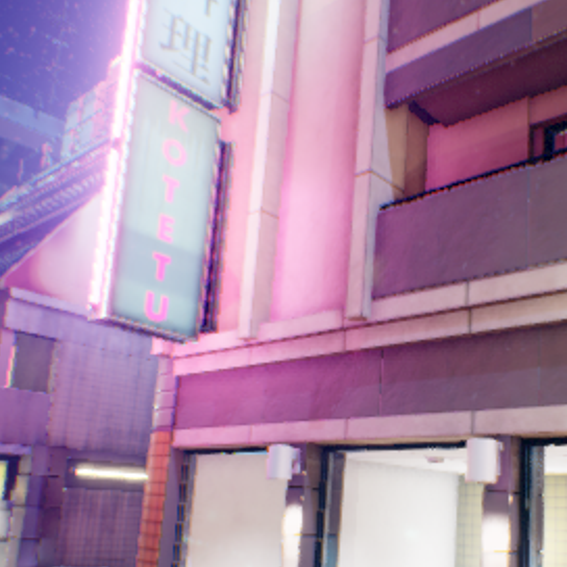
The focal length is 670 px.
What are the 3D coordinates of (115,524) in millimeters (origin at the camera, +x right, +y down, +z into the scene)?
(-3437, 5108, 14302)

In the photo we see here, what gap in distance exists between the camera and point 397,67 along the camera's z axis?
8.49 m

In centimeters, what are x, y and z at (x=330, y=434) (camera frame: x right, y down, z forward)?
(57, 182, 785)

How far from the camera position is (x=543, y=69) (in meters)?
7.95

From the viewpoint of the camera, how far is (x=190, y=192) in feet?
33.4

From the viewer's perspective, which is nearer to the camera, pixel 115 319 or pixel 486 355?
pixel 486 355

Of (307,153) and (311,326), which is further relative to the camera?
(307,153)

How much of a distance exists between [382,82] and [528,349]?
3990 millimetres

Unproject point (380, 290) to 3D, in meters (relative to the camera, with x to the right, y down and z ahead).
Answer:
(1.13, 0.11, 7.62)

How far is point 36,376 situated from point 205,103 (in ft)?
25.2

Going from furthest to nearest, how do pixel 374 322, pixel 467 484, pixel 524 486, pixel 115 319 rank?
pixel 467 484 → pixel 115 319 → pixel 374 322 → pixel 524 486

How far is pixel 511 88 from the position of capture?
836 cm

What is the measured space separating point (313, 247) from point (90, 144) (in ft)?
72.8

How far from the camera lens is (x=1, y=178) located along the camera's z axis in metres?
49.4

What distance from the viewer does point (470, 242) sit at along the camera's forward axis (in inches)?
270

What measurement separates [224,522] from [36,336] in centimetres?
606

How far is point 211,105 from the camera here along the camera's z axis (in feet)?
35.4

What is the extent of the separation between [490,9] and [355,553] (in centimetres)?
939

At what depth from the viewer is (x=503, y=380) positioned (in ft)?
20.6

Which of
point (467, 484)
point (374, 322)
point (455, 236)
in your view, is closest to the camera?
point (455, 236)

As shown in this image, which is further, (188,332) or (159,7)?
(159,7)

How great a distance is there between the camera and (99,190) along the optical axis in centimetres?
1748

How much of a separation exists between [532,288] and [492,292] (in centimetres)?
44
